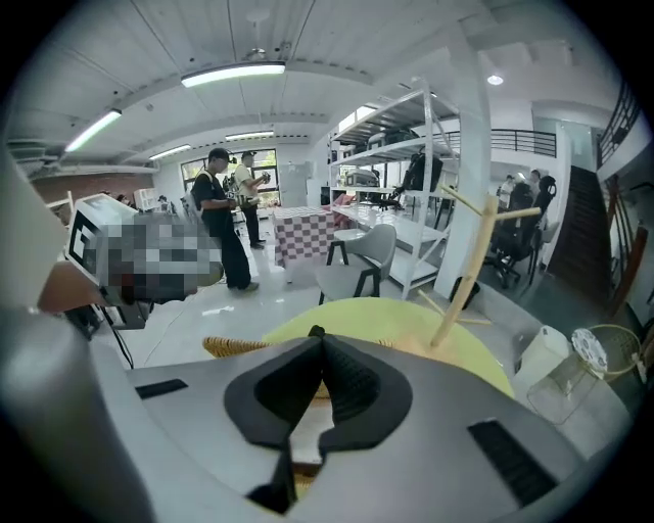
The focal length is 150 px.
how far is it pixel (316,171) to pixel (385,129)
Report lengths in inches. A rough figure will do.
Around 146 in, point to point.

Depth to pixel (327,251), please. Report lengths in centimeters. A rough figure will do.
177 cm from the camera.

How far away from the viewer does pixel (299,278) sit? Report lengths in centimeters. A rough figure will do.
Around 191 cm.

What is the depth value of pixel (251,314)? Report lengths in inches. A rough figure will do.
The camera is 53 in from pixel (251,314).

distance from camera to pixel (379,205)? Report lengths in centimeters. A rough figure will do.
That's 313 cm.

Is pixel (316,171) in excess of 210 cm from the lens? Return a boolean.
True

